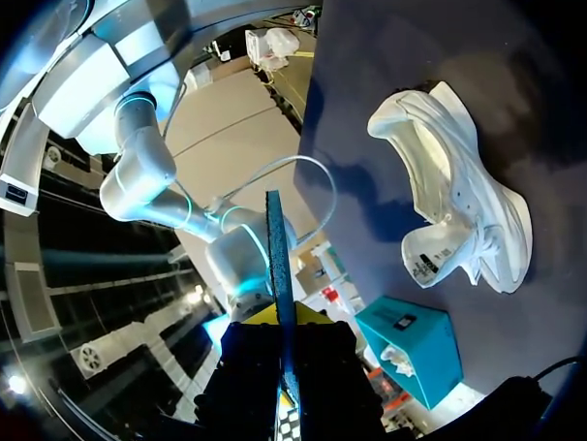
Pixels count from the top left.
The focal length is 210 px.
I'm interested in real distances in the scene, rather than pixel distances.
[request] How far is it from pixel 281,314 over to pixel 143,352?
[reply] 493.5 centimeters
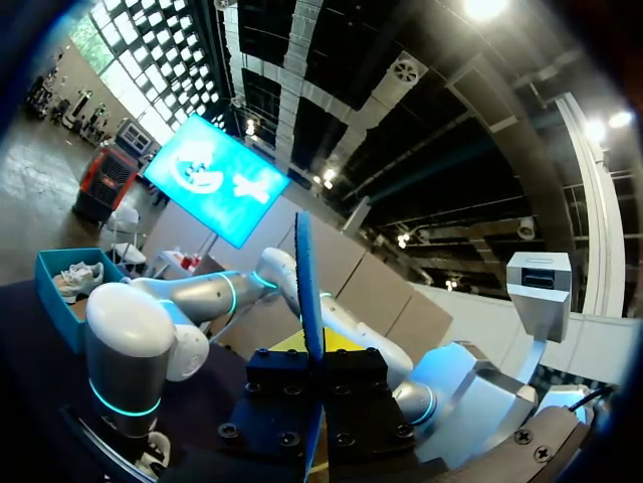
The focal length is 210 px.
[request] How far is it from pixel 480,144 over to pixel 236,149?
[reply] 460.8 centimeters
